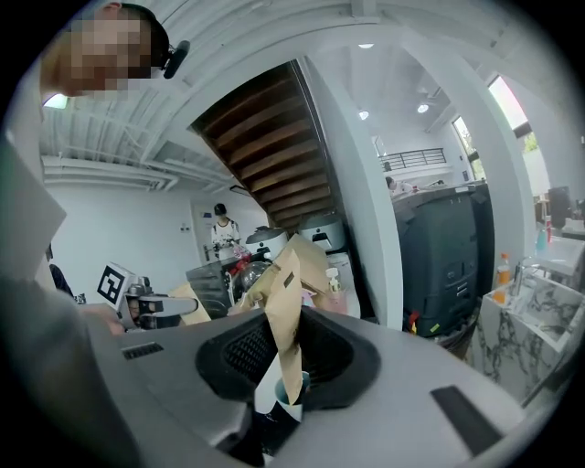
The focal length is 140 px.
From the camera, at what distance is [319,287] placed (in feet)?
1.697

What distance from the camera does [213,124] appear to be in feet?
3.960

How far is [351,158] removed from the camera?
0.815 m

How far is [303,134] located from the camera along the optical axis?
146.2 cm

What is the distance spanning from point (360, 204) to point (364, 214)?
86mm

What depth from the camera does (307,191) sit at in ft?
7.547

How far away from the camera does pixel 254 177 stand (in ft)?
6.430

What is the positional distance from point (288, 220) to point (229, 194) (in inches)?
70.96

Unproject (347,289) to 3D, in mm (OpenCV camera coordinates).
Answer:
(421, 414, 988)

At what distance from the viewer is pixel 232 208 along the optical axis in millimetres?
3295

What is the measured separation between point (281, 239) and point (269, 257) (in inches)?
10.56

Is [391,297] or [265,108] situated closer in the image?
[391,297]

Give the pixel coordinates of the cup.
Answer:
[282,388]

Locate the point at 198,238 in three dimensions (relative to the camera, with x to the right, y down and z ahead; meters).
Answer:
(-1.841, 0.043, 2.379)

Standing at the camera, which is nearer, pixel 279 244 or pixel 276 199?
pixel 279 244

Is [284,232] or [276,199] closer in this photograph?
[284,232]

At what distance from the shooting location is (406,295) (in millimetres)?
725

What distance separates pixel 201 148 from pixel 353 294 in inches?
95.79
